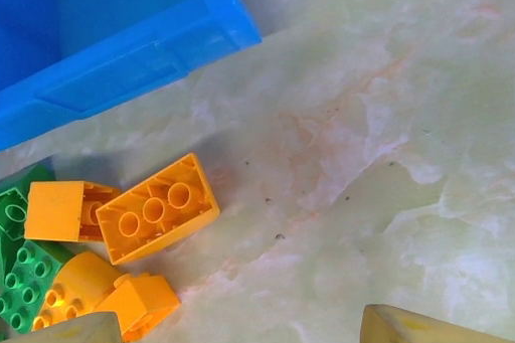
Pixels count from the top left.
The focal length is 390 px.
Hey, the gripper's getting a bit close to the orange block at (60, 210) — which way should it scoot sideways to line up?
left
Will the fingertips stop short of the orange block at (60, 210) if the gripper is pushed forward 61 millimetres? Yes or no?
Yes.
If the goal is clearance from the orange brick at (158, 208), is the correct sideways move for the gripper right or left?
right
